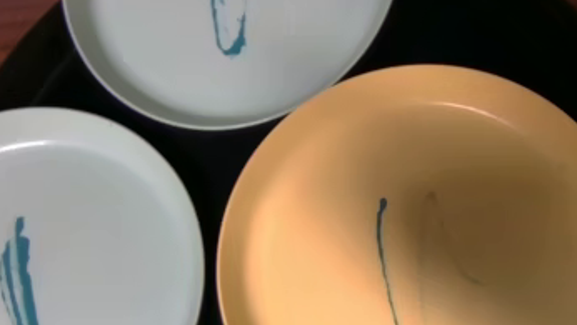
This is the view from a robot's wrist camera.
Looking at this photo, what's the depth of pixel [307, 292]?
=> 249mm.
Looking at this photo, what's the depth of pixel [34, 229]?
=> 284mm.
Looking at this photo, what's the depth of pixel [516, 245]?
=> 237mm.
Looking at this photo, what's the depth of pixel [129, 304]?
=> 261mm.
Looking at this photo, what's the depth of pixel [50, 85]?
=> 332mm.
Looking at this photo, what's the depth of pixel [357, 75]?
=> 266mm.
